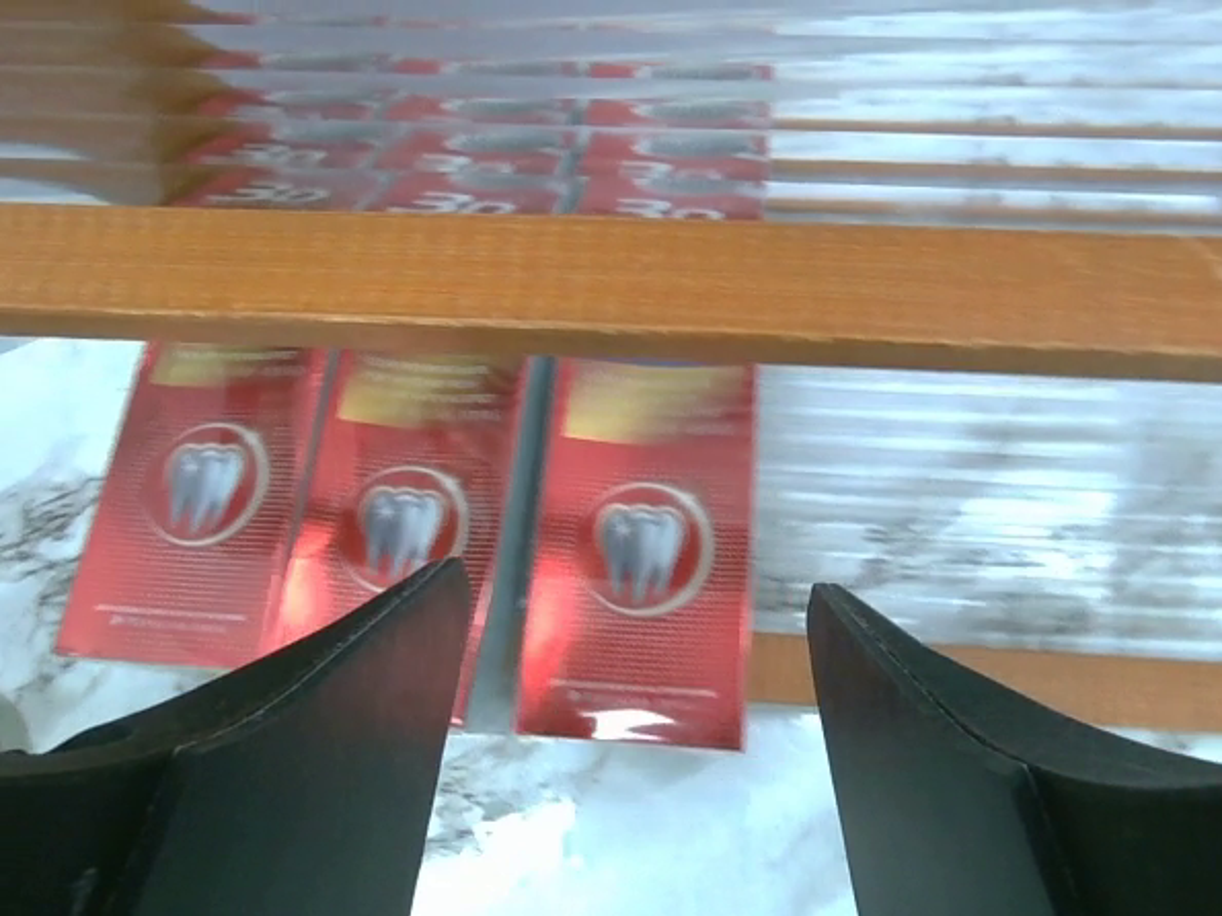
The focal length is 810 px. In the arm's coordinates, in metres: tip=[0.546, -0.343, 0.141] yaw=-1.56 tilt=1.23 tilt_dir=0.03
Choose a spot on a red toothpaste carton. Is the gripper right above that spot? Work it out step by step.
Red toothpaste carton: pixel (175, 586)
Where the gripper would land: (645, 650)
Error right in the image: about -0.122 m
Error up in the image: about 0.016 m
Image right, in the arm's axes = (cos(yaw), sin(yaw)) = (cos(-1.56), sin(-1.56)) = (0.011, -1.000)
Image up, in the arm's axes = (-sin(yaw), cos(yaw)) = (1.000, 0.011)
Move = error right * image right + error up * image up = -0.122 * (0.011, -1.000) + 0.016 * (1.000, 0.011) = (0.015, 0.122) m
New position = tip + move = (0.546, -0.343) + (0.015, 0.122) = (0.561, -0.221) m
Distance to move = sqrt(0.015^2 + 0.122^2) = 0.123 m
Lined up (within 0.02 m)? 0.123 >= 0.02, so no
